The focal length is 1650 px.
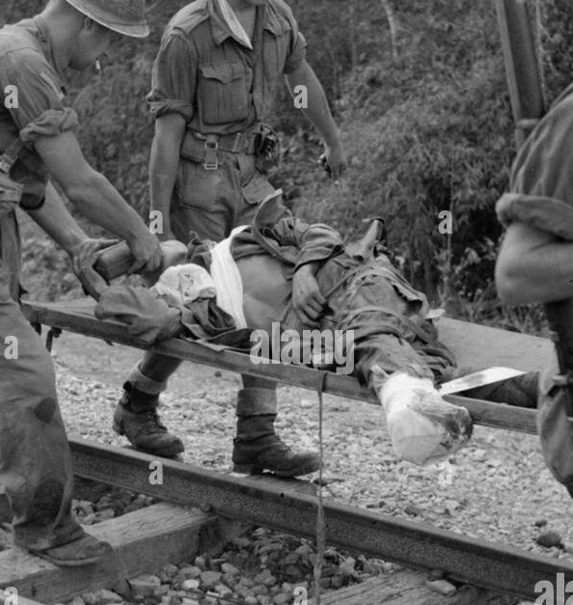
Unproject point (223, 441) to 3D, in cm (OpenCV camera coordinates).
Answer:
(-32, 71, 834)

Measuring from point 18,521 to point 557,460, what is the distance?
2.66 metres

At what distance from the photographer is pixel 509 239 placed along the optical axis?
3781 millimetres

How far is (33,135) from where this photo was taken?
18.7 feet

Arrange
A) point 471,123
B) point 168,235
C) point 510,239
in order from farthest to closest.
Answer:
point 471,123 > point 168,235 > point 510,239

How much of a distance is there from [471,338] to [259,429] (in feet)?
4.54

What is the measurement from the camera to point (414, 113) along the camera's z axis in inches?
476

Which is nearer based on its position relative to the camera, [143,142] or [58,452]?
[58,452]

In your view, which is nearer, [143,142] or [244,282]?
[244,282]

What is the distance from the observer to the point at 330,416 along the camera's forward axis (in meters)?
8.84

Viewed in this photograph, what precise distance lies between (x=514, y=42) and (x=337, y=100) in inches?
378

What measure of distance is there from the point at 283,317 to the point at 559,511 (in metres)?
1.86

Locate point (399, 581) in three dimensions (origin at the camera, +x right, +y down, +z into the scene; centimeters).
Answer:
(41, 100, 587)

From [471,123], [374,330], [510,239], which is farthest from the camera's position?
[471,123]

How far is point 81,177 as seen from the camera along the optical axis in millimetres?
5719

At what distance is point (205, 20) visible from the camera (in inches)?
280

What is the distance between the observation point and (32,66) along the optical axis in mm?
5679

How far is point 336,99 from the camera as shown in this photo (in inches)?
526

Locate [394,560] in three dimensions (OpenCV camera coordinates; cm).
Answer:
(40, 96, 611)

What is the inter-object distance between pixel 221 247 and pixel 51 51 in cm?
103

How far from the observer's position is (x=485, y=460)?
8101mm

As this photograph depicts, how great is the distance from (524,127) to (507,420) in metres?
1.51

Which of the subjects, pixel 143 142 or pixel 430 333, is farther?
pixel 143 142
